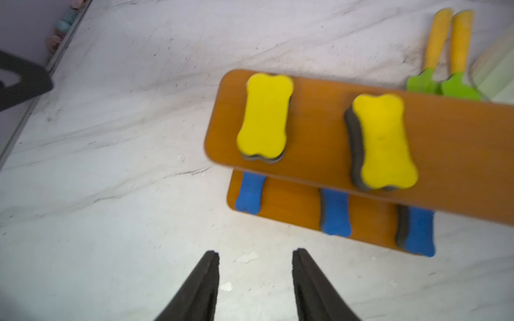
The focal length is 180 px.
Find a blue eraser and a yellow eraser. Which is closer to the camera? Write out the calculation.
Blue eraser: pixel (250, 192), depth ≈ 26.6 cm
Yellow eraser: pixel (261, 136), depth ≈ 14.6 cm
Comparison: 14.6 < 26.6
Closer to the camera: yellow eraser
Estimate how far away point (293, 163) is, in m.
0.158
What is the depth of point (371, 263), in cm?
25.9
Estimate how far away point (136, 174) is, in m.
0.323
